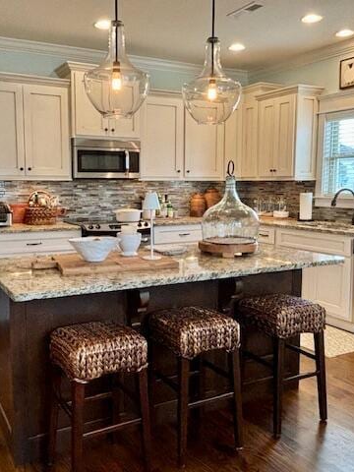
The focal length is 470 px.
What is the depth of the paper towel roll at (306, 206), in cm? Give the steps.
Opposite edges: (306, 192), (305, 221)
True size ≈ 31.5 cm
Size in the image = √((306 - 305)² + (221 - 192)²) = 29 px
Distance from the camera = focal length × true size / size in the image = 470 × 31.5 / 29 = 510.5 cm
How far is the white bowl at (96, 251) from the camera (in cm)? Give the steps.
Opposite edges: (68, 241), (118, 240)
True size ≈ 25.6 cm
Size in the image = √((118 - 68)² + (241 - 240)²) = 50 px
Distance from the camera = focal length × true size / size in the image = 470 × 25.6 / 50 = 240.6 cm
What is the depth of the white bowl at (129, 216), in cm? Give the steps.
Opposite edges: (114, 215), (141, 215)
True size ≈ 23.1 cm
Size in the image = 141 - 114 = 27 px
Distance from the camera = focal length × true size / size in the image = 470 × 23.1 / 27 = 402.1 cm
